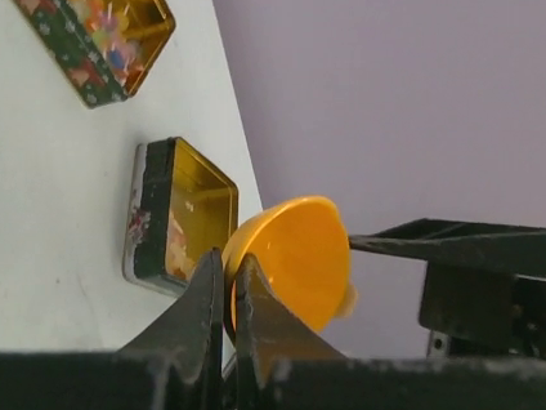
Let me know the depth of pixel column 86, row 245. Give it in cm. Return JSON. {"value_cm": 49.4}
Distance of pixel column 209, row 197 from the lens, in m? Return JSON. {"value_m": 0.732}
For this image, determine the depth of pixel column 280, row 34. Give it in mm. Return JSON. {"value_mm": 925}
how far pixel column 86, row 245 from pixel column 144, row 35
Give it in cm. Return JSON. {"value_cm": 26.9}
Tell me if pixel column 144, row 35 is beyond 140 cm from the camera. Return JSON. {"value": false}
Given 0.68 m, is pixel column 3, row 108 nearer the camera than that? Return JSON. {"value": true}
